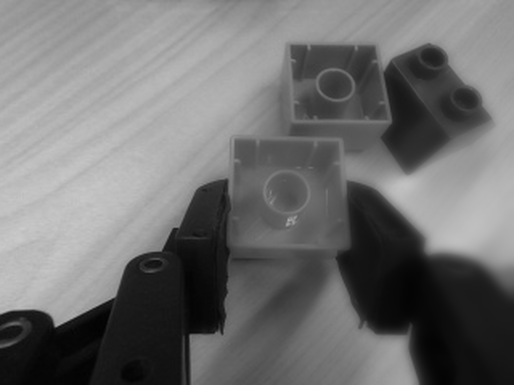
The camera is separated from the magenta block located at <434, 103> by 10.5 cm.
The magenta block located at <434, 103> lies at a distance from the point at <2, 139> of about 15.0 cm.
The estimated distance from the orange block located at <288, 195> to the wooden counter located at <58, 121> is 9.5 cm.
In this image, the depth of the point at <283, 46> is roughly 14.6 cm.
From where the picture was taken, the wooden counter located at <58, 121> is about 13.1 cm away.
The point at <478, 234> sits 12.2 cm from the camera.
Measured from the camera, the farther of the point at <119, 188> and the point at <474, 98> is the point at <119, 188>.
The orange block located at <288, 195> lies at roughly 9.5 cm from the camera.
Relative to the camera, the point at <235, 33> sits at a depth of 14.7 cm.
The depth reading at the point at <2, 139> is 12.8 cm.
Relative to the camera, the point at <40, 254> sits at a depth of 11.5 cm.
